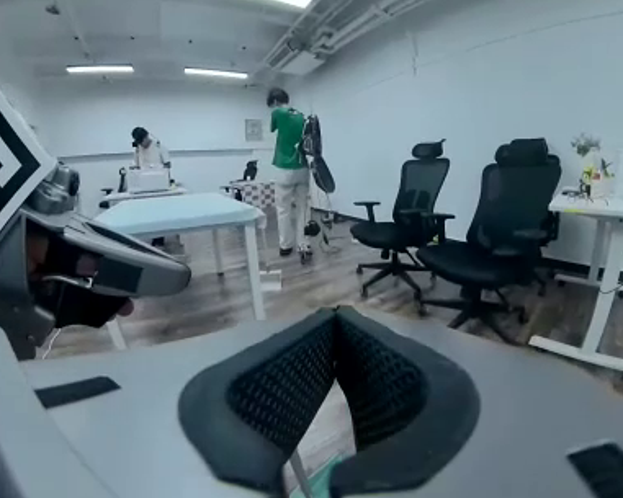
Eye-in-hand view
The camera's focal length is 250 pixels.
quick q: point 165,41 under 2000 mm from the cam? No.
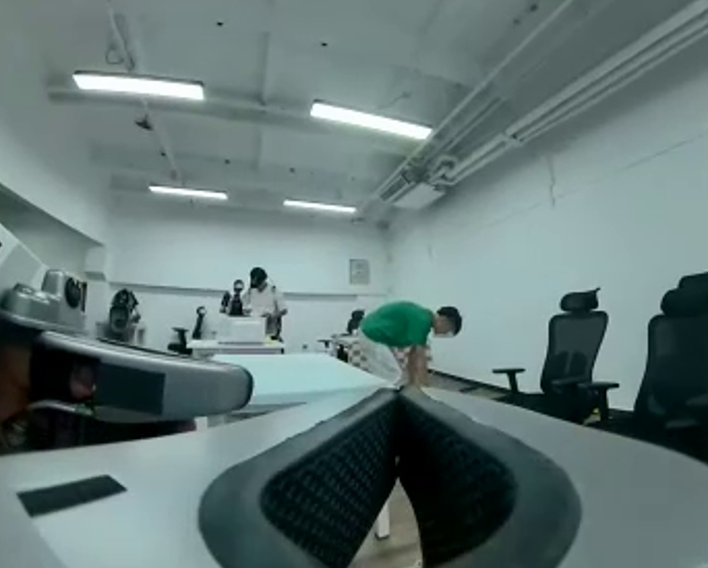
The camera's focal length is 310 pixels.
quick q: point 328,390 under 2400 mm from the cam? Yes.
